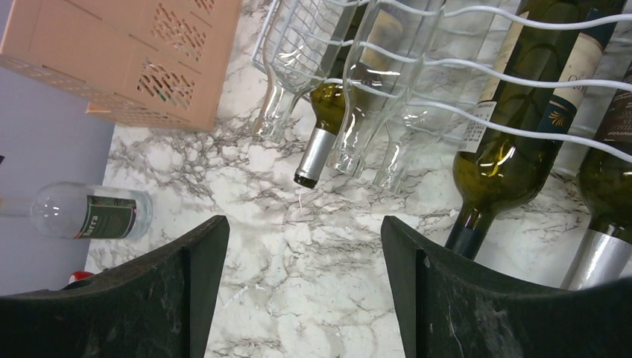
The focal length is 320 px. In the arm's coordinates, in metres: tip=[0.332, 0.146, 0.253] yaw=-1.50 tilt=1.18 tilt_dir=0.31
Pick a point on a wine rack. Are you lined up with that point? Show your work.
Wine rack: pixel (598, 83)
Spot straight below the gripper: (425, 244)
Offset right in the image ≈ 0.141 m
Offset up in the image ≈ 0.088 m
Image right, in the arm's axes = (cos(yaw), sin(yaw)) = (cos(-1.50), sin(-1.50)) = (0.071, -0.997)
Image up, in the arm's axes = (-sin(yaw), cos(yaw)) = (0.997, 0.071)
Move = offset right × image right + offset up × image up = 0.141 × (0.071, -0.997) + 0.088 × (0.997, 0.071) = (0.098, -0.134) m
Goal = tip + move = (0.332, 0.146) + (0.098, -0.134) = (0.430, 0.012) m
Distance to move = √(0.098² + (-0.134)²) = 0.166 m
Lined up (within 0.02 m)? 0.166 ≥ 0.02, so no
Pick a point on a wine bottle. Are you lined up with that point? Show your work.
Wine bottle: pixel (604, 177)
Spot straight below the gripper: (425, 244)
Offset right in the image ≈ 0.146 m
Offset up in the image ≈ 0.041 m
Image right, in the arm's axes = (cos(yaw), sin(yaw)) = (cos(-1.50), sin(-1.50)) = (0.071, -0.997)
Image up, in the arm's axes = (-sin(yaw), cos(yaw)) = (0.997, 0.071)
Move = offset right × image right + offset up × image up = 0.146 × (0.071, -0.997) + 0.041 × (0.997, 0.071) = (0.051, -0.143) m
Goal = tip + move = (0.332, 0.146) + (0.051, -0.143) = (0.383, 0.003) m
Distance to move = √(0.051² + (-0.143)²) = 0.152 m
Lined up (within 0.02 m)? 0.152 ≥ 0.02, so no
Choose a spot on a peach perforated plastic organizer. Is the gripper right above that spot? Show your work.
Peach perforated plastic organizer: pixel (135, 54)
Spot straight below the gripper: (425, 244)
Offset right in the image ≈ -0.319 m
Offset up in the image ≈ 0.253 m
Image right, in the arm's axes = (cos(yaw), sin(yaw)) = (cos(-1.50), sin(-1.50)) = (0.071, -0.997)
Image up, in the arm's axes = (-sin(yaw), cos(yaw)) = (0.997, 0.071)
Move = offset right × image right + offset up × image up = -0.319 × (0.071, -0.997) + 0.253 × (0.997, 0.071) = (0.230, 0.336) m
Goal = tip + move = (0.332, 0.146) + (0.230, 0.336) = (0.562, 0.482) m
Distance to move = √(0.230² + 0.336²) = 0.407 m
Lined up (within 0.02 m)? 0.407 ≥ 0.02, so no
